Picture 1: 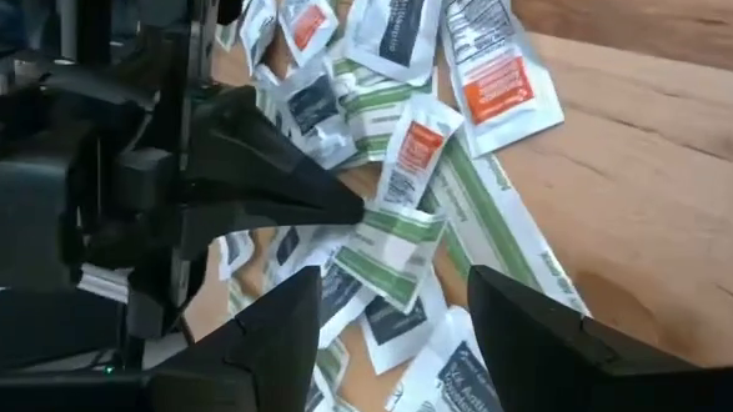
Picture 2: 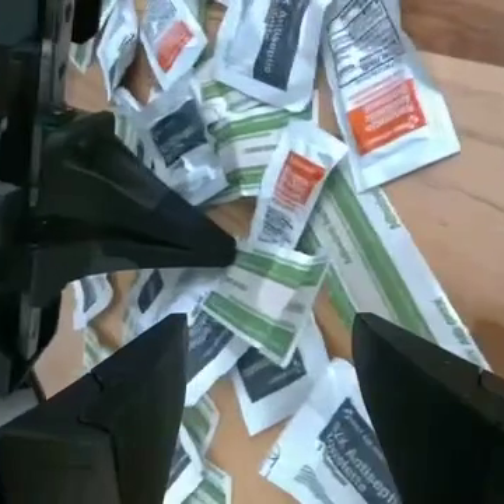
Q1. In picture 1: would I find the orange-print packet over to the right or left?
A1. Right

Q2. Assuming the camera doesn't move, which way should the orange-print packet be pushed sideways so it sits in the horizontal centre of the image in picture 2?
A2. Left

